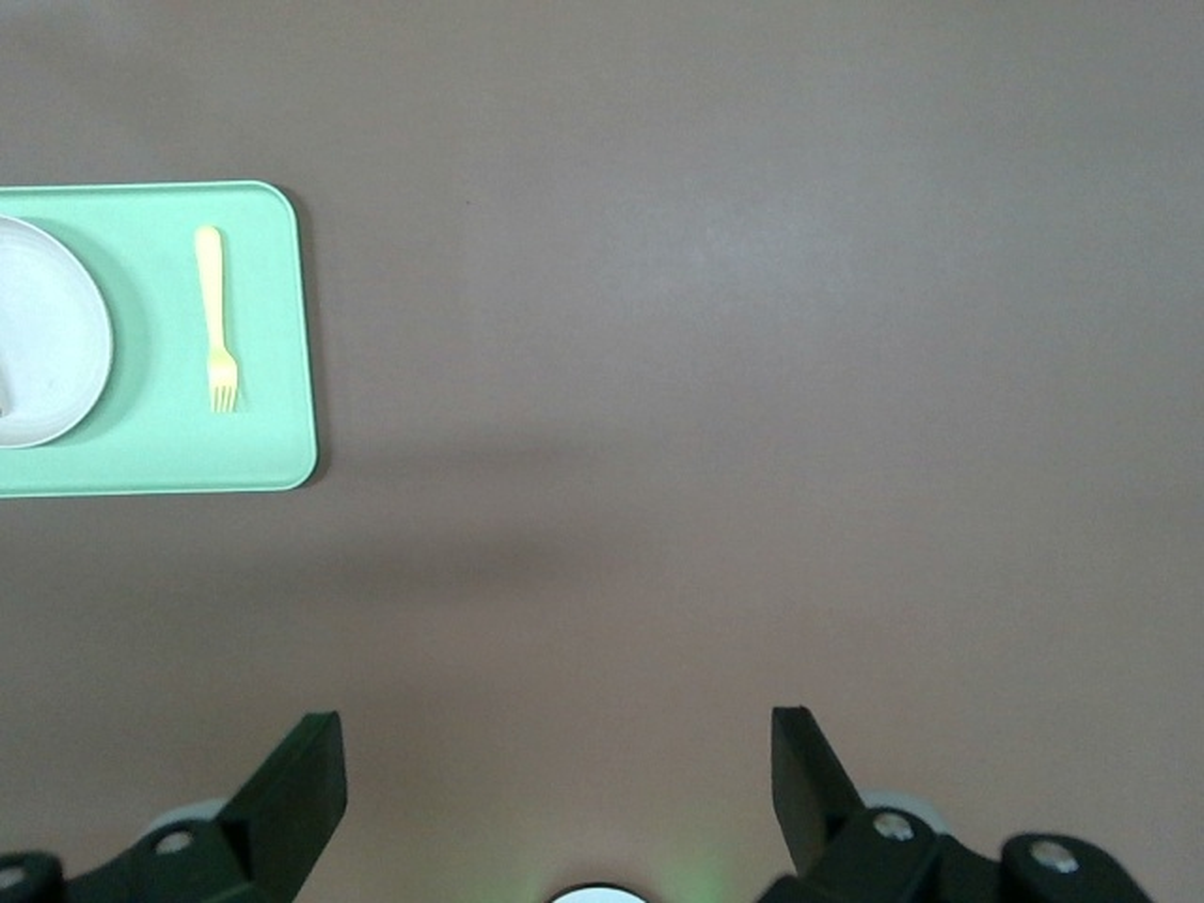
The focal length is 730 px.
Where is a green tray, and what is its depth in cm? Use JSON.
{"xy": [153, 437], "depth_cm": 65.1}
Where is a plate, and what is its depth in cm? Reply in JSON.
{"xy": [57, 330], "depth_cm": 63.3}
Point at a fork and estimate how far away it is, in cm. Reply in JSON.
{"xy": [222, 367], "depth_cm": 63.8}
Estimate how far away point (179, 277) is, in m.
0.626
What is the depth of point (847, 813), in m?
0.112
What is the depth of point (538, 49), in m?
0.594
